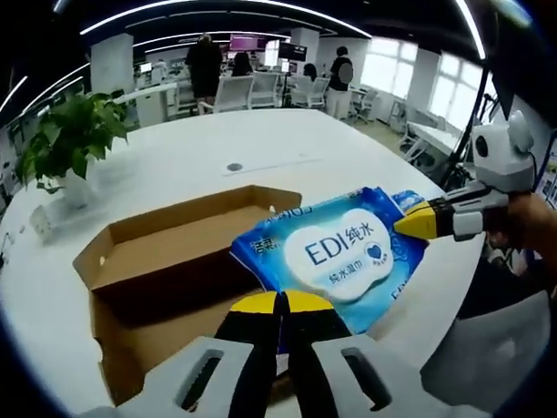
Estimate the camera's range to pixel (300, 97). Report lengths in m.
2.838m

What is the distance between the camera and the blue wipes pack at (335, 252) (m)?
0.136m

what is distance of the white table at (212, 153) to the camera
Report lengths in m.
0.548m

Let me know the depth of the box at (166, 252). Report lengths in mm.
215mm

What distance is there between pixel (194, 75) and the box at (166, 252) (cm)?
271.3cm

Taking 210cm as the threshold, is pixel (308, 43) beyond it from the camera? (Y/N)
Y

